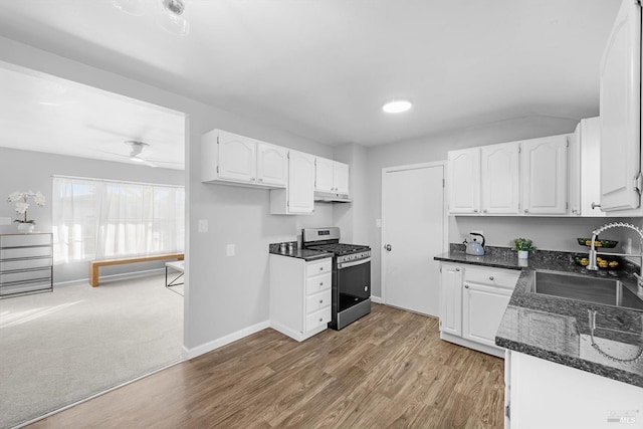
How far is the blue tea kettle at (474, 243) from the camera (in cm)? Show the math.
Opposite edges: (474, 231), (474, 255)
True size ≈ 27.3 cm
Apparent size = 255 - 231 = 24 px
Focal length ≈ 270 px
Distance = focal length × true size / apparent size = 270 × 27.3 / 24 = 307.1 cm
